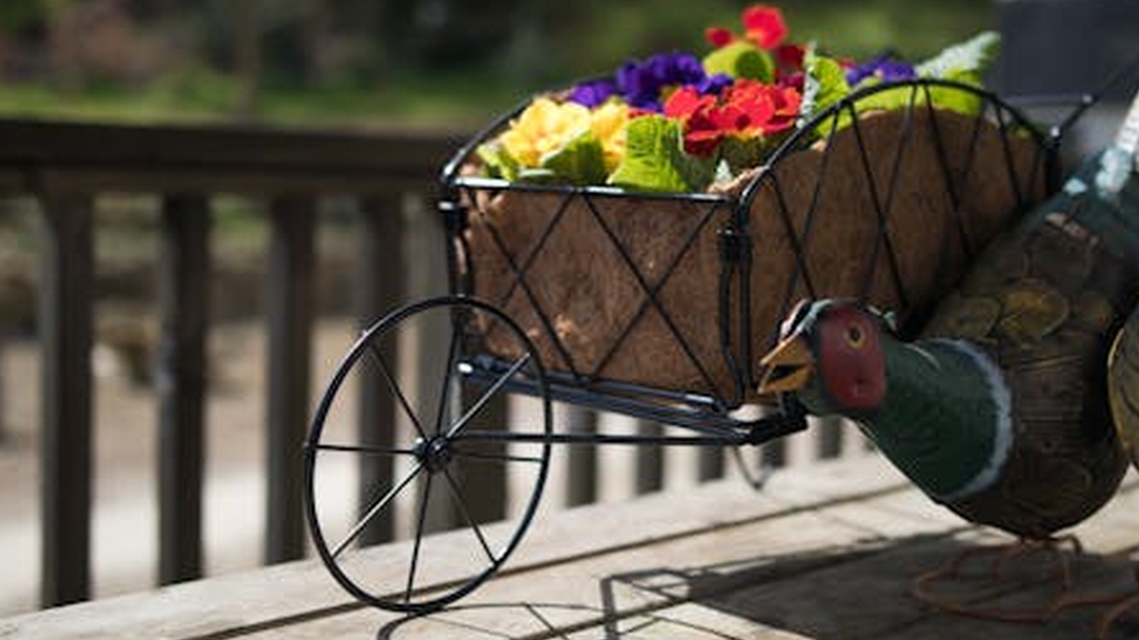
Give the 3D distance separating the coconut fiber liner near column 792, row 244 and the flower arrangement near column 702, row 108. In cm, please. Round it. Don't use digits.
Answer: Nine centimetres.
Give the 3D distance separating the metal cart planter near column 643, row 316 and the black metal frame near column 733, row 259. In cm, please. Round it. Don't use digits.
Answer: Eight centimetres.
Give the 3D distance separating pixel column 1025, row 518 and pixel column 177, row 252. In cm, please. Round it. Don't use digits.
Answer: Seventy-nine centimetres.
Give the 3D distance separating pixel column 1012, row 387 and pixel column 1032, row 364. In cm, please. Round it. Don't use digits.
Answer: Two centimetres.
How far does pixel column 177, row 252 lie from the point of view of this shot (cm)? Round it. Don't use digits.
Answer: One hundred eighty centimetres.
Report the depth value at the coconut fiber liner near column 792, row 244. In cm, please. Round it. Don't use digits.
Answer: One hundred twenty-three centimetres.
